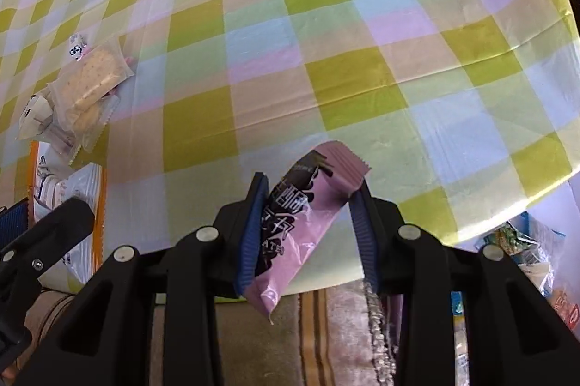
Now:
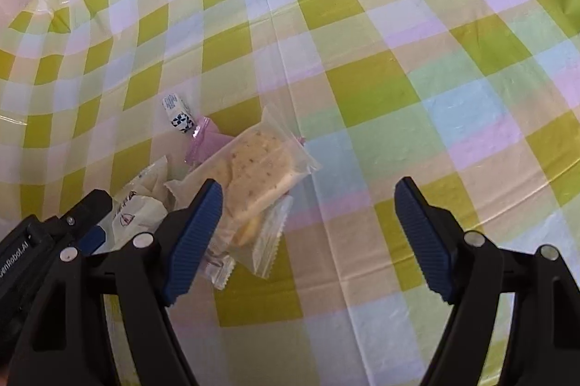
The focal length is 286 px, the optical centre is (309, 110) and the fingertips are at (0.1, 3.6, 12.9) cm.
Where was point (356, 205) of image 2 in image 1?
[154, 105]
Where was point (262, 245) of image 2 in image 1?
[91, 127]
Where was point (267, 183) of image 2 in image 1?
[96, 81]
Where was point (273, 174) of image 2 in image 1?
[101, 75]
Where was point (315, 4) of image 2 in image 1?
out of view
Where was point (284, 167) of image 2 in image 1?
[108, 71]
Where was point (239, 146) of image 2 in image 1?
[89, 58]
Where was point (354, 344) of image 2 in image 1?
[127, 203]
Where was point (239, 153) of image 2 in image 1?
[88, 62]
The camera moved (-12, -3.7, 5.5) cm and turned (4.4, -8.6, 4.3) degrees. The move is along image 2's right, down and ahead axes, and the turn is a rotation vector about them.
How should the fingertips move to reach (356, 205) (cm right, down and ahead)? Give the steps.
Match in image 1: (154, 105)
Lens distortion: too large to triangulate
Depth by eye ≈ 16.4 cm
Right of the camera ≈ 2.9 cm
Down from the camera ≈ 5.7 cm
Offset = (right, down, depth) − fingertips = (2.9, 5.7, 16.4) − (0.1, 3.6, 12.9) = (2.8, 2.1, 3.5) cm
Between the fingers? no
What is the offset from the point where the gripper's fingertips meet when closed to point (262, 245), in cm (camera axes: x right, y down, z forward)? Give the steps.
Match in image 1: (91, 127)
Lens distortion: too large to triangulate
Depth by eye ≈ 15.2 cm
Right of the camera ≈ -2.7 cm
Down from the camera ≈ 7.9 cm
Offset = (right, down, depth) − fingertips = (-2.7, 7.9, 15.2) − (0.1, 3.6, 12.9) = (-2.8, 4.3, 2.3) cm
Between the fingers? no
